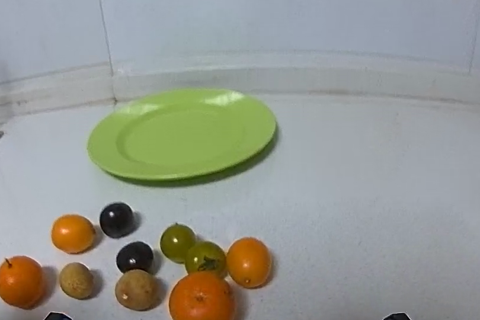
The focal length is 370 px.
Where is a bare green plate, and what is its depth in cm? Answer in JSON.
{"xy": [182, 134], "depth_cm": 42.1}
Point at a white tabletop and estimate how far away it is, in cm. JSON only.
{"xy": [370, 226], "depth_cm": 29.0}
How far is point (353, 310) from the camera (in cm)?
22.7
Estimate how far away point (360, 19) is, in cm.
45.1
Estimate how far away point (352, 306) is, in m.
0.231
